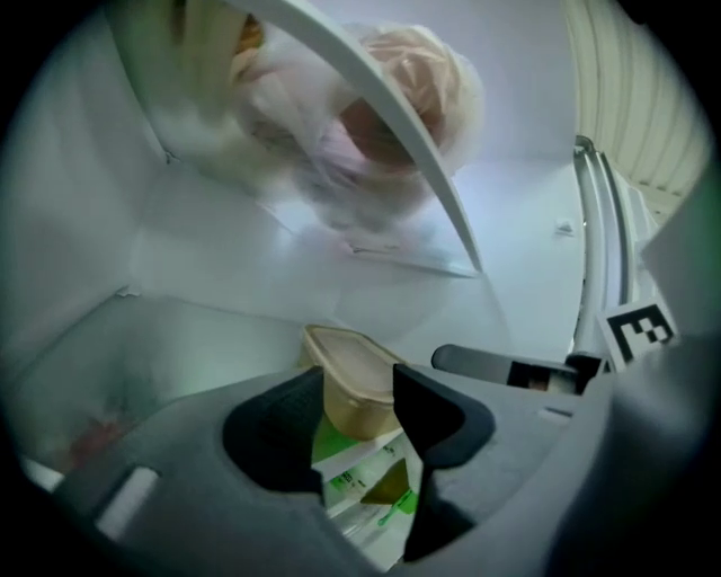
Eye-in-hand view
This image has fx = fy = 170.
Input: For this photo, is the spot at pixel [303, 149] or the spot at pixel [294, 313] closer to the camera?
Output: spot at pixel [303, 149]
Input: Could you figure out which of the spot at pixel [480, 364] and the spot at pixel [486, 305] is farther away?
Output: spot at pixel [486, 305]
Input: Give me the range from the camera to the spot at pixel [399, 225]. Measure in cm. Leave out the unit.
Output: 18.7
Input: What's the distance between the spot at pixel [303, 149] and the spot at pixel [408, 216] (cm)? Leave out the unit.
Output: 11.0
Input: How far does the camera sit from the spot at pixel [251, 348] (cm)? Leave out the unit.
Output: 27.3
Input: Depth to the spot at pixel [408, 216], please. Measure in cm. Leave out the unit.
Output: 15.7
